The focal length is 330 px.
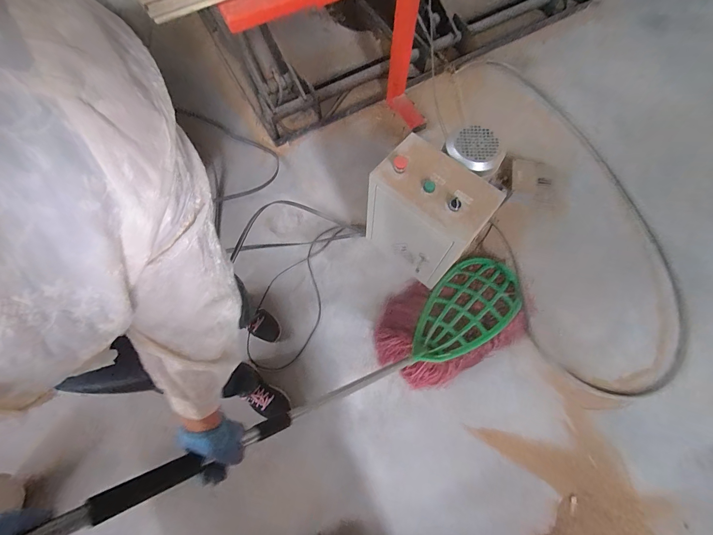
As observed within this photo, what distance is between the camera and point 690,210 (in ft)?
5.152

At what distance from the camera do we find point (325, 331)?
4.239 ft

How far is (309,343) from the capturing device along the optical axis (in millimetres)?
1275

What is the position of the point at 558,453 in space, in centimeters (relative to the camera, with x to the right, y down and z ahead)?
(70.1, 64.6, 114.2)

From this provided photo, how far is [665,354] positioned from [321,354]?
4.238 ft

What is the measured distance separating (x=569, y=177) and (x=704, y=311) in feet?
2.772

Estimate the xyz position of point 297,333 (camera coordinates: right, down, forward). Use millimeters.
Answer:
(-231, 259, 1294)

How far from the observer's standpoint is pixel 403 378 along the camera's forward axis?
1198 millimetres

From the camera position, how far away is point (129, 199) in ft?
0.588

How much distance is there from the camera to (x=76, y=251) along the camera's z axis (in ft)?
0.597

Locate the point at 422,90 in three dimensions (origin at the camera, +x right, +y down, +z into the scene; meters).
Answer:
(0.325, -0.880, 1.636)

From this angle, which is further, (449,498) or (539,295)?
(539,295)

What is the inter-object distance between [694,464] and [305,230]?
65.71 inches

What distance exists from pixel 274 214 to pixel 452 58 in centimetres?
130.7

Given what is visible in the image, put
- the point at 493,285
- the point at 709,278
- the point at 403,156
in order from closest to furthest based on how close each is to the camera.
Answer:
the point at 403,156
the point at 493,285
the point at 709,278

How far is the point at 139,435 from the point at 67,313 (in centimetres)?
136.8

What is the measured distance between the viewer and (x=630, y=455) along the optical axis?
3.879 feet

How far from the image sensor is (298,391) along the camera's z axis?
117.8cm

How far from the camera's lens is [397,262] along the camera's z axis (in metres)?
1.290

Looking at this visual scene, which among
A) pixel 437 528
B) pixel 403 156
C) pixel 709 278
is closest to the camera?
pixel 403 156

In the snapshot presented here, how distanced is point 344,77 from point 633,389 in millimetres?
1860

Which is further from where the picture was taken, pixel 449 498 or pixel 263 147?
pixel 263 147

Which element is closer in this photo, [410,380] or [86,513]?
[86,513]
